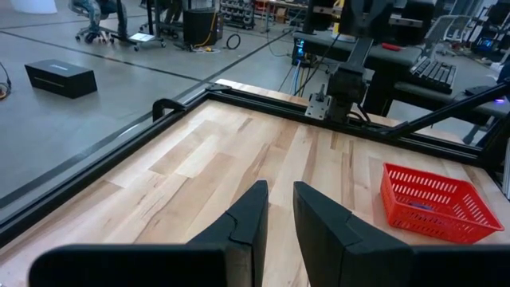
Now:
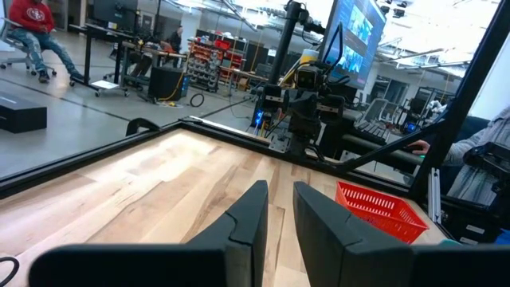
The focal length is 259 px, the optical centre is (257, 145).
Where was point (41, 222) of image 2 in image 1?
hidden
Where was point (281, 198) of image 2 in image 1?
hidden
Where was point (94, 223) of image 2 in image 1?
hidden
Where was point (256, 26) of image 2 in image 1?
out of view
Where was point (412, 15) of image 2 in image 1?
out of view
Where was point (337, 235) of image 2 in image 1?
on the gripper
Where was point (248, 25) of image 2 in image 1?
out of view
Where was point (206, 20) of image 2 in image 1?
out of view
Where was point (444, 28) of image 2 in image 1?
out of view
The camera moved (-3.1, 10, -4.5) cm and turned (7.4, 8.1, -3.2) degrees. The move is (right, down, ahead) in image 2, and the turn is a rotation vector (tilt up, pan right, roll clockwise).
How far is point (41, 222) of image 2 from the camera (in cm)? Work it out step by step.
In image 1: hidden, so can't triangulate
Estimated depth ≈ 26.3 cm
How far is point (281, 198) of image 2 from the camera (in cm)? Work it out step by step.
In image 1: hidden, so can't triangulate
Estimated depth ≈ 40.9 cm
